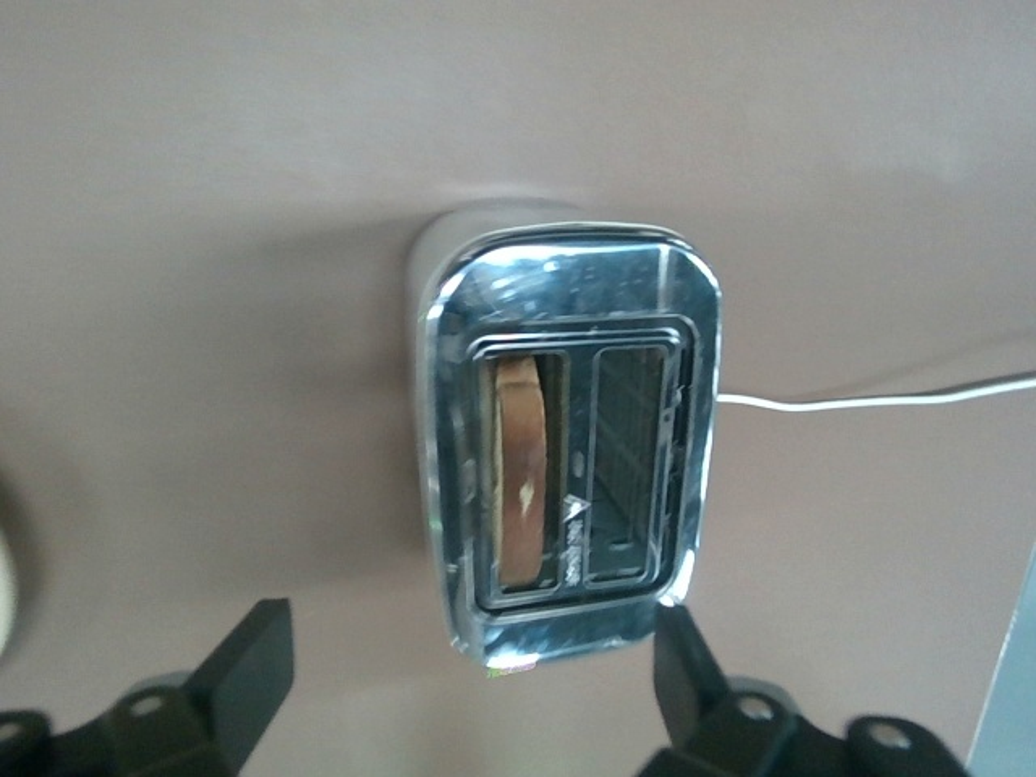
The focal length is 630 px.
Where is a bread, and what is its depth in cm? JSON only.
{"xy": [518, 471], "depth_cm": 31.2}
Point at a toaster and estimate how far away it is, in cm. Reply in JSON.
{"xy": [559, 625], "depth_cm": 36.4}
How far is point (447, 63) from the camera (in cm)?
41.9
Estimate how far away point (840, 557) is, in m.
0.641
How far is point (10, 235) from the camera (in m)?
0.398
